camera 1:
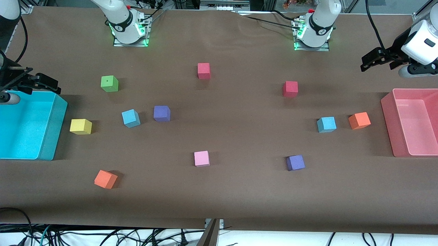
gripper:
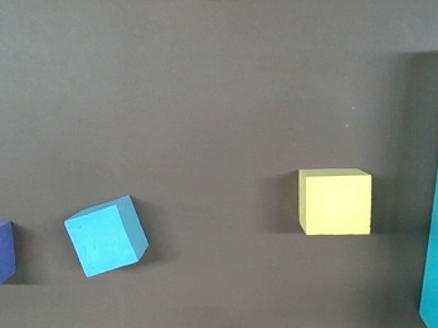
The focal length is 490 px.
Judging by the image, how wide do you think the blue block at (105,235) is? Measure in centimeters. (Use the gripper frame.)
Roughly 7.4 cm

